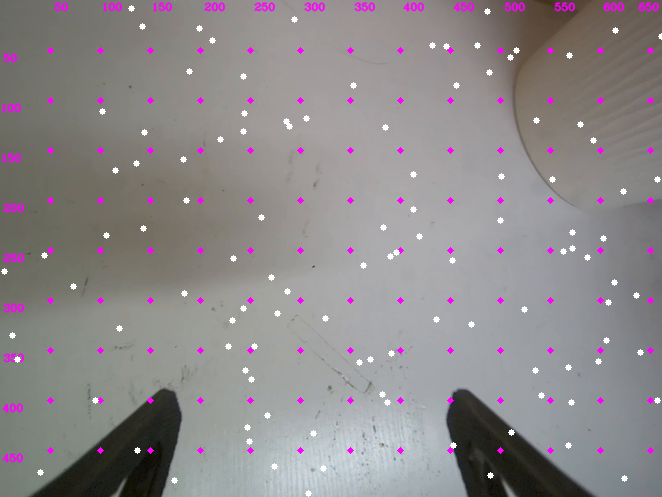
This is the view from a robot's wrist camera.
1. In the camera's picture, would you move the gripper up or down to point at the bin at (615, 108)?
Up
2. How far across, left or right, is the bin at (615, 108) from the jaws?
289 millimetres right
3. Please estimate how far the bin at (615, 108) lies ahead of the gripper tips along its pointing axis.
Roughly 225 millimetres
